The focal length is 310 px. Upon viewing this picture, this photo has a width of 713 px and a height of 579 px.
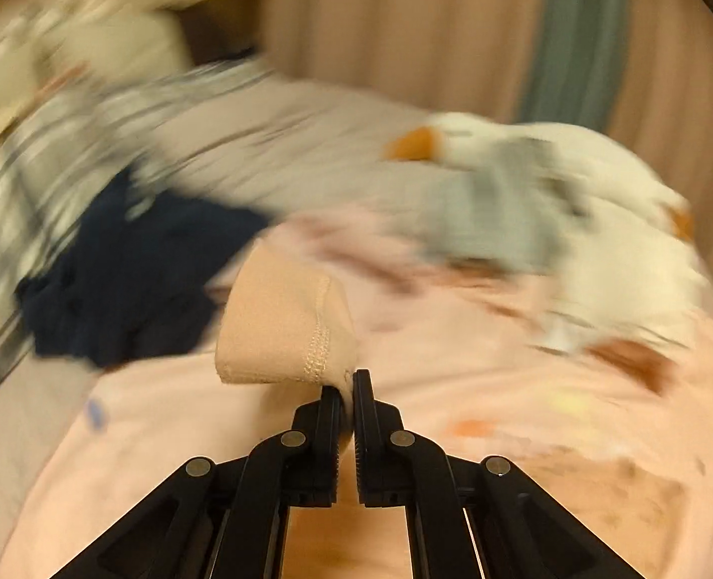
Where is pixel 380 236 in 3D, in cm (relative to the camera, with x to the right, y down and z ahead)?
(2.7, -5.9, 34.2)

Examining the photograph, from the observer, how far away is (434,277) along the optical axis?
40.9 cm

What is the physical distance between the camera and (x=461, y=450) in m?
0.254

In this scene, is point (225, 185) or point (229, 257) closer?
point (229, 257)

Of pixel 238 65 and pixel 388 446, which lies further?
pixel 238 65

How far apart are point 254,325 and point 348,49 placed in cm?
118.9

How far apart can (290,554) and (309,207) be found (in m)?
0.402

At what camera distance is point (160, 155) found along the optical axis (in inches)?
18.02

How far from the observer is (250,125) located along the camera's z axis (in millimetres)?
525

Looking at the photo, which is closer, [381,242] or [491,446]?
[491,446]

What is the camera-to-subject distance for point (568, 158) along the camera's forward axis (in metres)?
0.510

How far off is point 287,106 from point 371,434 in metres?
0.729

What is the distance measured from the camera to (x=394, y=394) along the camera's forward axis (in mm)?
283

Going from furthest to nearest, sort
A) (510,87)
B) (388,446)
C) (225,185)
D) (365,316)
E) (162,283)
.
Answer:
(510,87) > (225,185) > (365,316) > (162,283) > (388,446)

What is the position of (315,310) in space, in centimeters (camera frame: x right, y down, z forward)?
(-1.8, 0.9, 13.7)

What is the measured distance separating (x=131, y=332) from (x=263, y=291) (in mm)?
196

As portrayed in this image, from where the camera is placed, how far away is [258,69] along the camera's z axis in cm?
75.8

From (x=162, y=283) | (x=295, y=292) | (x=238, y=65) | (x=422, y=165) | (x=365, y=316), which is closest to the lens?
(x=295, y=292)

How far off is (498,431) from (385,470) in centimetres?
26.3

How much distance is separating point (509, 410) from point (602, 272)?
23.2cm

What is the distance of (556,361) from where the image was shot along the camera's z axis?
1.074ft

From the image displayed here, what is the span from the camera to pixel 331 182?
1.526 feet

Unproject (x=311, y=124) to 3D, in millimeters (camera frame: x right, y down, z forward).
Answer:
(-104, -396, 659)
